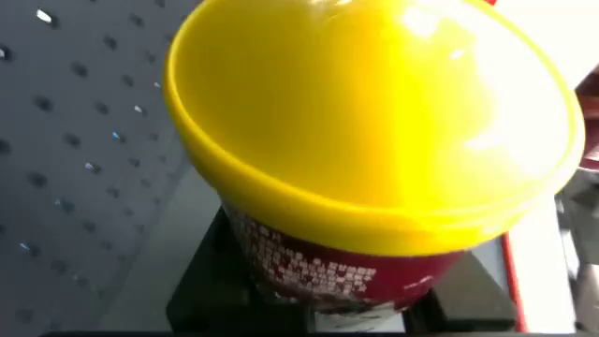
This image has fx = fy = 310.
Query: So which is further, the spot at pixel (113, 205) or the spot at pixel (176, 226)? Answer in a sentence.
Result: Of the spot at pixel (113, 205) and the spot at pixel (176, 226), the camera is farther from the spot at pixel (176, 226).
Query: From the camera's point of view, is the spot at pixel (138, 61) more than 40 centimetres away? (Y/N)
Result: N
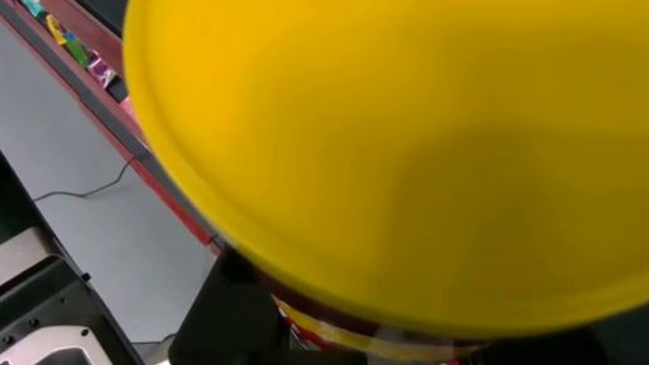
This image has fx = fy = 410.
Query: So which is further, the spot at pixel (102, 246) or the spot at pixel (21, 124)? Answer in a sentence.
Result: Of the spot at pixel (102, 246) and the spot at pixel (21, 124), the camera is farther from the spot at pixel (21, 124).
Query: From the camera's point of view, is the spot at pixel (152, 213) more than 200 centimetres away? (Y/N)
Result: N
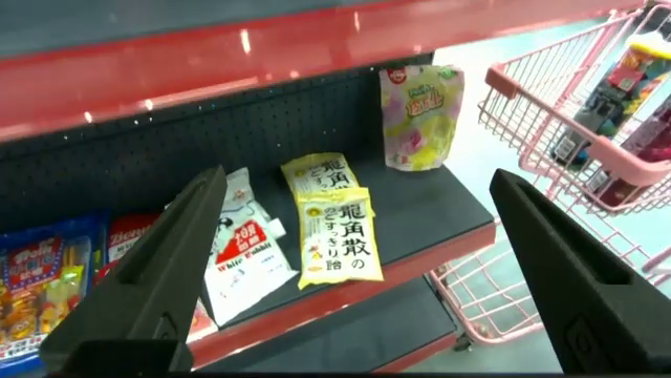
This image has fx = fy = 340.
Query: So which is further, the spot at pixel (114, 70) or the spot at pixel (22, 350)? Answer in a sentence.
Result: Of the spot at pixel (114, 70) and the spot at pixel (22, 350), the camera is farther from the spot at pixel (22, 350).
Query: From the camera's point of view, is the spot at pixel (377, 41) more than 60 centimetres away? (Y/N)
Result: N
